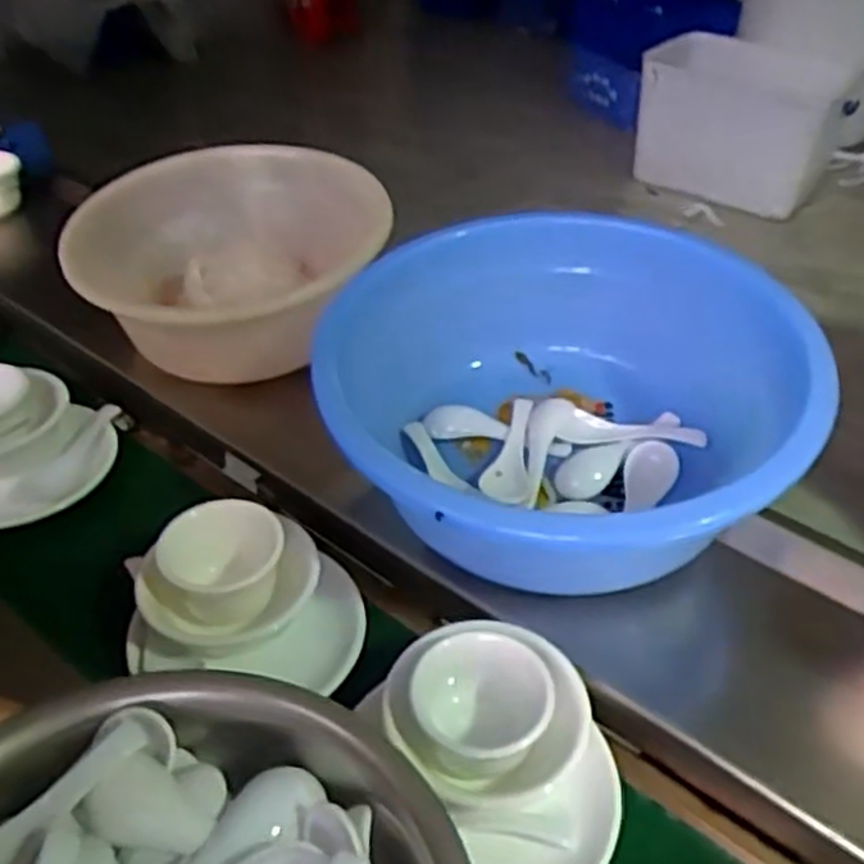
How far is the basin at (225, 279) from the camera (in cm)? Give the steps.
Opposite edges: (57, 240), (388, 238)
Real size: about 29.2 cm
Size in the image = sqrt((388 - 57)^2 + (240 - 238)^2) = 331 px
Focal length: about 870 px
Distance = focal length * real size / size in the image = 870 * 29.2 / 331 = 76.7 cm
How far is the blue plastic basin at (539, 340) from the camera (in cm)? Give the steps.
Opposite edges: (314, 396), (840, 396)
Real size: about 36.5 cm
Size in the image = 840 - 314 = 526 px
Distance = focal length * real size / size in the image = 870 * 36.5 / 526 = 60.4 cm
